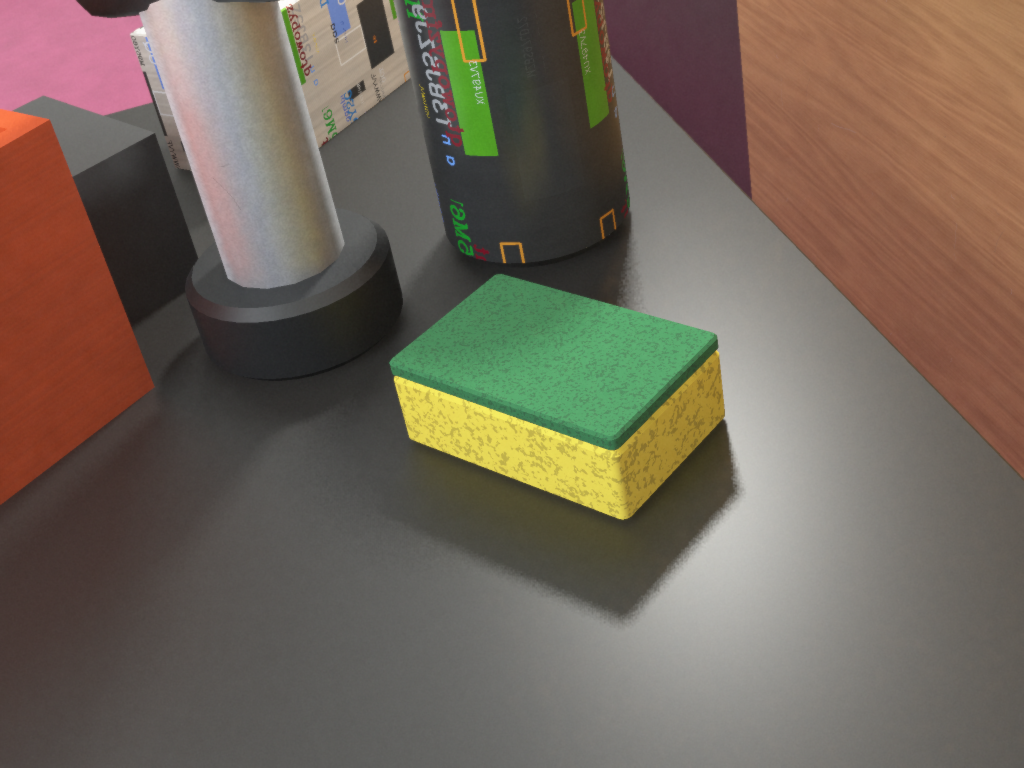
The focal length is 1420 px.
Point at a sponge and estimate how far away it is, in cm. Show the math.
Pixel: (562, 392)
Edge pixels: (423, 333), (702, 439)
Apparent size = √((702 - 423)² + (439 - 333)²) = 298 px
Physical size ≈ 10.5 cm
Depth = focal length × physical size / apparent size = 1420 × 10.5 / 298 = 50.0 cm
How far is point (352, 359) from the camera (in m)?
0.565
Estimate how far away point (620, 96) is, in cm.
72.2
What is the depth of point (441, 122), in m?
0.570
